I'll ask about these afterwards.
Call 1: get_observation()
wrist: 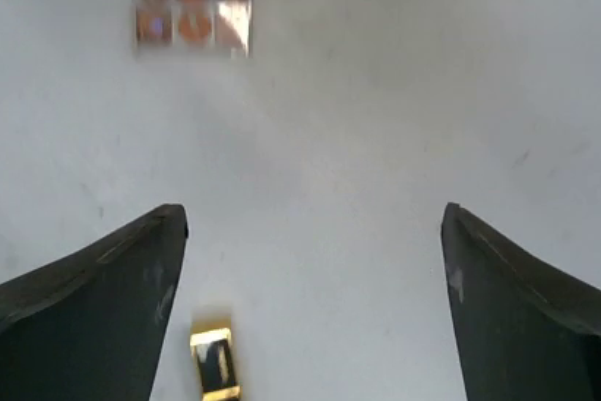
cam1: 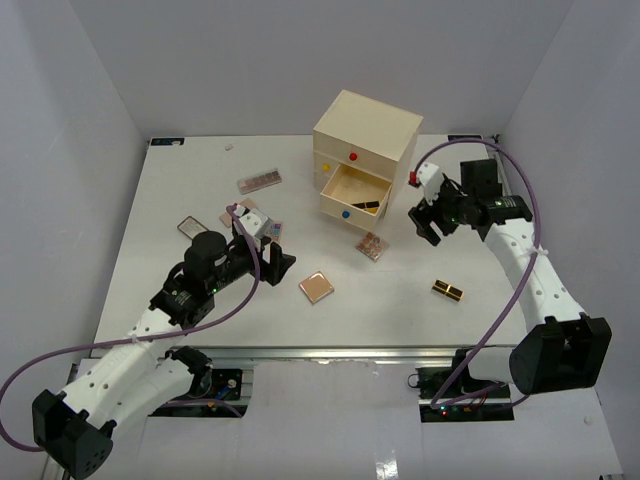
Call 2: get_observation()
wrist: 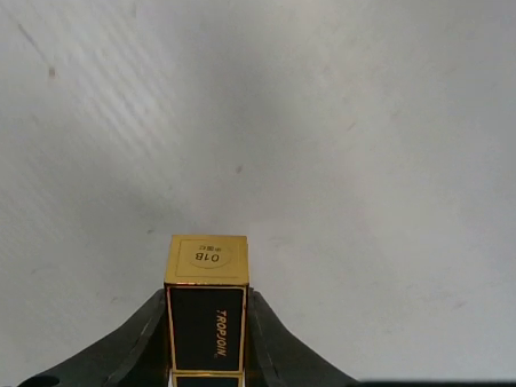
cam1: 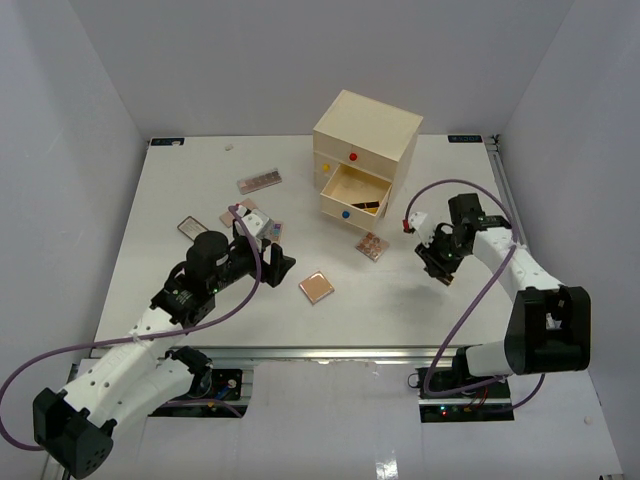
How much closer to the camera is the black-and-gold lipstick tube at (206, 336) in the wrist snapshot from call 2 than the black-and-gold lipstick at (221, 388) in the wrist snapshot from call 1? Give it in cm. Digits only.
21
